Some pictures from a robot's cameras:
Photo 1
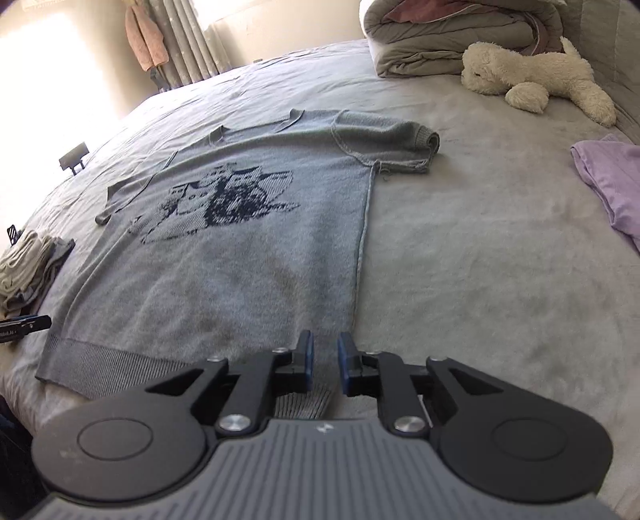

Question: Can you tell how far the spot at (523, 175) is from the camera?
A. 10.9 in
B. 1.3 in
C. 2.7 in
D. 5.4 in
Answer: A. 10.9 in

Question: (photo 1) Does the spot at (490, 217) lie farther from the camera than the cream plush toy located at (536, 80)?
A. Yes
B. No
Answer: B. No

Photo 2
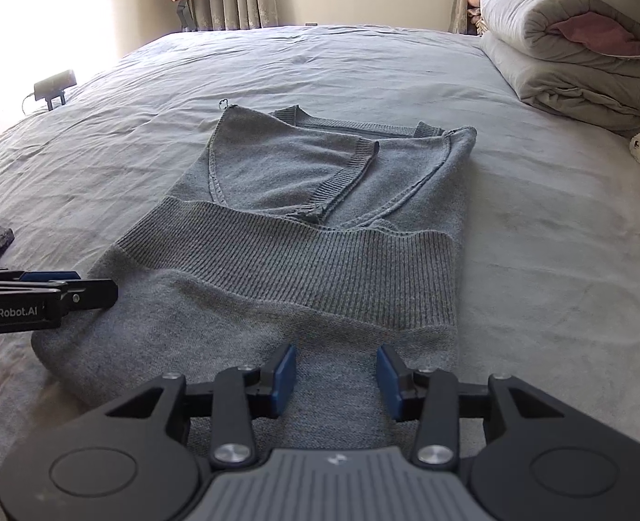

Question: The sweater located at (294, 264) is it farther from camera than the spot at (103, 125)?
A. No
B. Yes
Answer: A. No

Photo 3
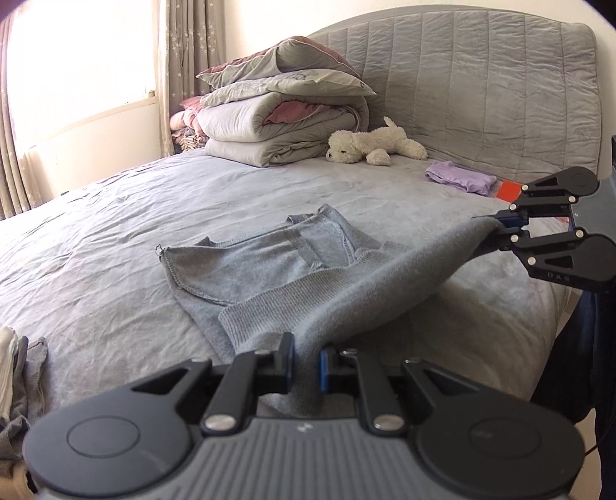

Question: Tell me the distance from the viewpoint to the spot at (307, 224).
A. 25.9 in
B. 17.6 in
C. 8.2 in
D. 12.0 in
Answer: B. 17.6 in

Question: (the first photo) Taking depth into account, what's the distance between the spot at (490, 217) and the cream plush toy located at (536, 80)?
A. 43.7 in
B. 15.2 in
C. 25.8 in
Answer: B. 15.2 in

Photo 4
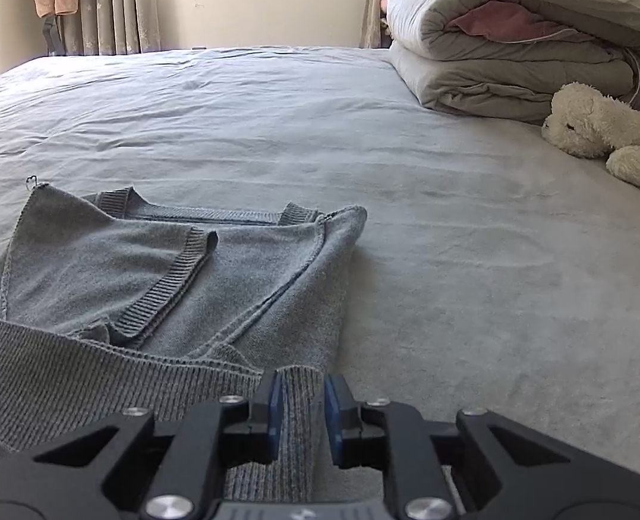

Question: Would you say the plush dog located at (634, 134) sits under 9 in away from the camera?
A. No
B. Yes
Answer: A. No

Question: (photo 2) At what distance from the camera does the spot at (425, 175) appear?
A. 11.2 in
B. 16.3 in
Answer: A. 11.2 in

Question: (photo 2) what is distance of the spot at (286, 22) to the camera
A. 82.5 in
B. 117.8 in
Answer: A. 82.5 in

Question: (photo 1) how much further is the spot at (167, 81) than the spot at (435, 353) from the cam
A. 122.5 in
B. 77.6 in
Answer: B. 77.6 in

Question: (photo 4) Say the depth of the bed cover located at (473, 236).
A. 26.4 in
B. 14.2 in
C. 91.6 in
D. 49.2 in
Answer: B. 14.2 in

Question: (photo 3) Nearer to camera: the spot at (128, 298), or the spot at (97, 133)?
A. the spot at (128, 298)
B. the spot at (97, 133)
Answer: A. the spot at (128, 298)

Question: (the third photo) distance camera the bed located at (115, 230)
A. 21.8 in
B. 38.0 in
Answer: A. 21.8 in

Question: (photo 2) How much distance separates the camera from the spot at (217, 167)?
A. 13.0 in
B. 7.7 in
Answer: A. 13.0 in

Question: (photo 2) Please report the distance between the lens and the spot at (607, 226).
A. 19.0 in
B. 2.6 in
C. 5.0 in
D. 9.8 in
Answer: D. 9.8 in

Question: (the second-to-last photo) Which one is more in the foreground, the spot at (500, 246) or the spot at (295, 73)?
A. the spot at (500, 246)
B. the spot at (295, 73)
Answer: A. the spot at (500, 246)

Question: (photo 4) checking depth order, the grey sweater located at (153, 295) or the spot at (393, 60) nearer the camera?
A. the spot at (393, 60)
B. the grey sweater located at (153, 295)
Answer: B. the grey sweater located at (153, 295)

